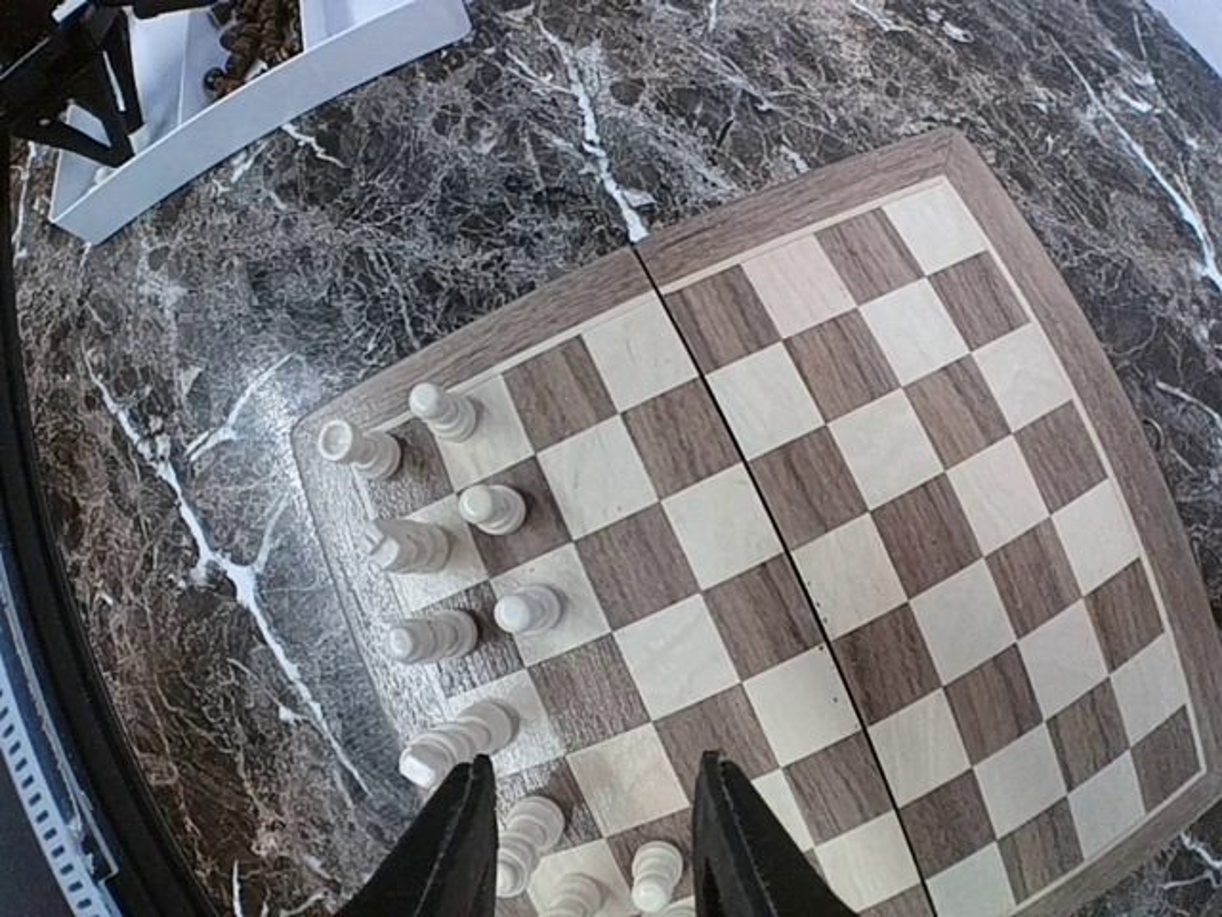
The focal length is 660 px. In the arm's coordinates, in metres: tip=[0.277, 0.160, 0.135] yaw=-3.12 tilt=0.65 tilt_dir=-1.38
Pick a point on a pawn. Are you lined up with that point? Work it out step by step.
Pawn: pixel (493, 507)
Going straight down, the gripper lands at: (638, 693)
Gap right in the image ≈ -0.039 m
Gap up in the image ≈ 0.056 m
Image right, in the arm's axes = (cos(yaw), sin(yaw)) = (cos(-3.12), sin(-3.12)) = (-1.000, -0.022)
Image up, in the arm's axes = (-sin(yaw), cos(yaw)) = (0.022, -1.000)
Move = gap right × image right + gap up × image up = -0.039 × (-1.000, -0.022) + 0.056 × (0.022, -1.000) = (0.040, -0.055) m
Target = tip + move = (0.277, 0.160) + (0.040, -0.055) = (0.317, 0.105) m
Length of the move = √(0.040² + (-0.055)²) = 0.068 m
Lined up (within 0.02 m)? 0.068 ≥ 0.02, so no
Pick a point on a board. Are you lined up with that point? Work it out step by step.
Board: pixel (854, 533)
Going straight down, the gripper lands at: (638, 693)
Gap right in the image ≈ 0.067 m
Gap up in the image ≈ 0.048 m
Image right, in the arm's axes = (cos(yaw), sin(yaw)) = (cos(-3.12), sin(-3.12)) = (-1.000, -0.022)
Image up, in the arm's axes = (-sin(yaw), cos(yaw)) = (0.022, -1.000)
Move = gap right × image right + gap up × image up = 0.067 × (-1.000, -0.022) + 0.048 × (0.022, -1.000) = (-0.066, -0.049) m
Target = tip + move = (0.277, 0.160) + (-0.066, -0.049) = (0.211, 0.111) m
Length of the move = √((-0.066)² + (-0.049)²) = 0.082 m
Lined up (within 0.02 m)? 0.082 ≥ 0.02, so no
